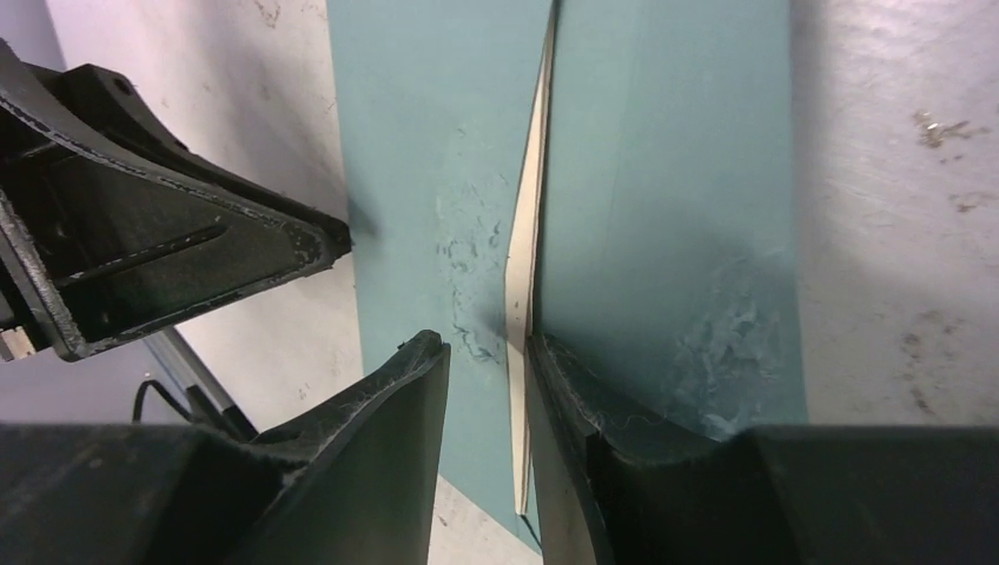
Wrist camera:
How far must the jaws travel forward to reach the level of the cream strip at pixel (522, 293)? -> 10 mm.
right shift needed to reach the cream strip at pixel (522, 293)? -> Yes.
